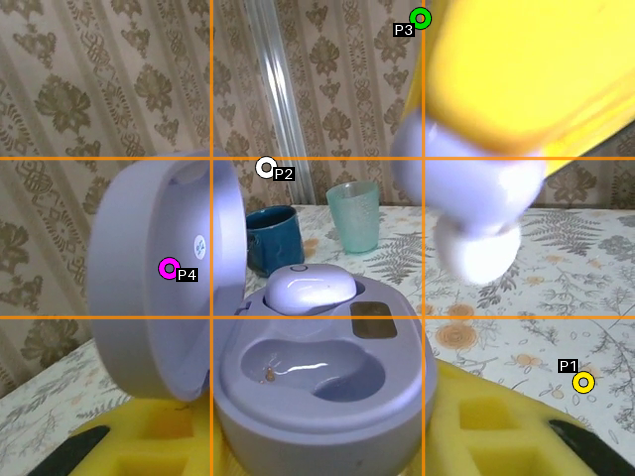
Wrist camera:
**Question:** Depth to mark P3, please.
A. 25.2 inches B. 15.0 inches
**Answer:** A. 25.2 inches

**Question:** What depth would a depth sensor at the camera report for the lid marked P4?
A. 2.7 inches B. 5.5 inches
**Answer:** A. 2.7 inches

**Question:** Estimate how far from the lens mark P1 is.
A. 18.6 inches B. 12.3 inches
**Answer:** B. 12.3 inches

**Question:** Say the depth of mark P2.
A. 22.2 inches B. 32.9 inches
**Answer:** B. 32.9 inches

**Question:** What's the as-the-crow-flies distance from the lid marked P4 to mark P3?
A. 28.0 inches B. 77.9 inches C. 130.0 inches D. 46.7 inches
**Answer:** A. 28.0 inches

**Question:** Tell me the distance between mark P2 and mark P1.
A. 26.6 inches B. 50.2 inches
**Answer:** A. 26.6 inches

